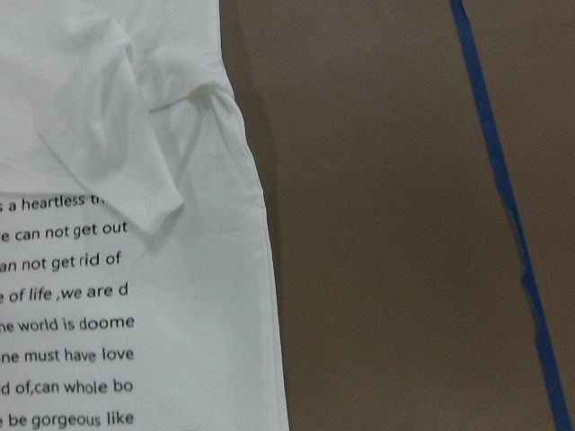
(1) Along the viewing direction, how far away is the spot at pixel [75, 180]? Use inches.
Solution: 12.0 inches
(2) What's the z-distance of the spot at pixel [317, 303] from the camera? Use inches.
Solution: 11.3 inches
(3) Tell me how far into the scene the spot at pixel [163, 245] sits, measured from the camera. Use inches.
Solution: 11.7 inches
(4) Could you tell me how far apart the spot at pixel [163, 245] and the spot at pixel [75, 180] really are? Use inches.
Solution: 3.2 inches
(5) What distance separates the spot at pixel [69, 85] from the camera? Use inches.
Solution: 12.3 inches
